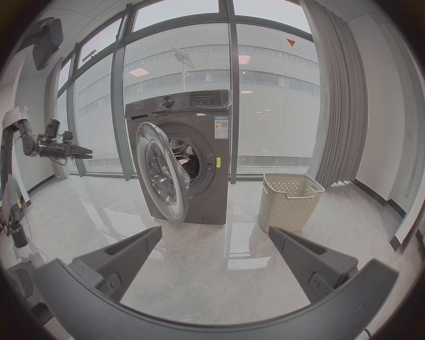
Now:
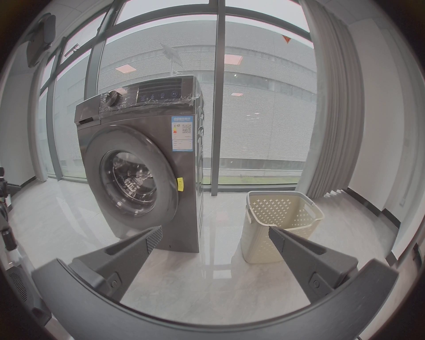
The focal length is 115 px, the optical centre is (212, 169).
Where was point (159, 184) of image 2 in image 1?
[200, 164]
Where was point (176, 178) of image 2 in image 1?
[215, 158]
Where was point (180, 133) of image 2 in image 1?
[220, 127]
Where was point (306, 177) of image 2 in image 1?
[313, 167]
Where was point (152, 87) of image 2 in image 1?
[200, 95]
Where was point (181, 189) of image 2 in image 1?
[218, 166]
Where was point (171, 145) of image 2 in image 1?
[214, 135]
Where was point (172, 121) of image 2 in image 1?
[214, 119]
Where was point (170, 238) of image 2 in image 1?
[203, 210]
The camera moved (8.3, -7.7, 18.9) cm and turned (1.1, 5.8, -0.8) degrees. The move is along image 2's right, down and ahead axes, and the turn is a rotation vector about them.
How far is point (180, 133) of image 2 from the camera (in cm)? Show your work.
In image 1: (220, 127)
Lens distortion: small
With the camera's turn undone = (220, 127) rotated by (-1.1, -5.8, 0.8) degrees = (209, 130)
Shift in x = 209 - 180 = 29 px
Pixels from centre = 209 - 212 = -3 px
Depth = (focal length × move right - pixels from centre × move ahead) / shift = (115 × 8.3 - (-3) × 18.9) / 29 = (954.5 - (-56.7)) / 29 = 1011.2 / 29 = 34.9 cm
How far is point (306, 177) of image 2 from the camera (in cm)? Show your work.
In image 1: (313, 167)
Lens distortion: too large to triangulate
Depth by eye ≈ 104.7 cm
